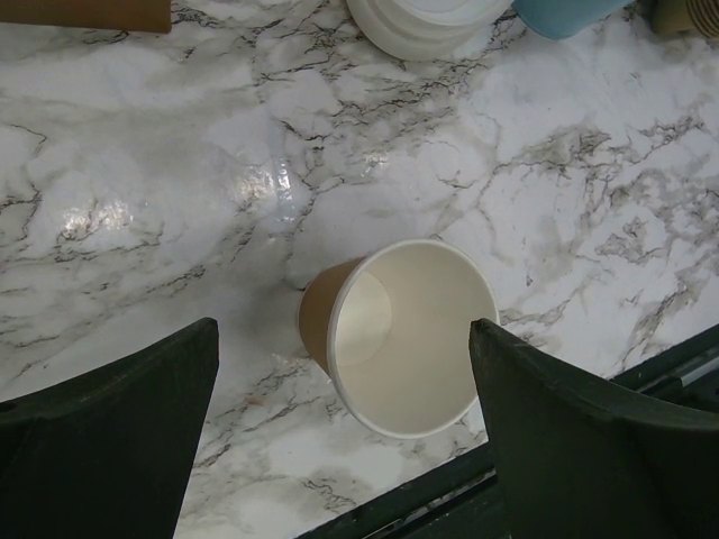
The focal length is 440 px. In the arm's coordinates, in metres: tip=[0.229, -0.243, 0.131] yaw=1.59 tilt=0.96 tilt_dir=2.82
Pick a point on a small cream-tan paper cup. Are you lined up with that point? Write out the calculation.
Small cream-tan paper cup: at (399, 337)
Where the gripper would land if lowered straight down: (263, 309)
Error right in the image ≈ 0.080 m
Error up in the image ≈ -0.020 m
Image right, in the arm's axes = (cos(yaw), sin(yaw)) = (cos(1.59), sin(1.59)) = (-0.019, 1.000)
Image up, in the arm's axes = (-sin(yaw), cos(yaw)) = (-1.000, -0.019)
Move = error right × image right + error up × image up = 0.080 × (-0.019, 1.000) + (-0.020) × (-1.000, -0.019) = (0.018, 0.080) m
New position = tip + move = (0.229, -0.243) + (0.018, 0.080) = (0.247, -0.163) m
Distance to move = √(0.018² + 0.080²) = 0.082 m
Lined up (within 0.02 m)? 0.082 ≥ 0.02, so no
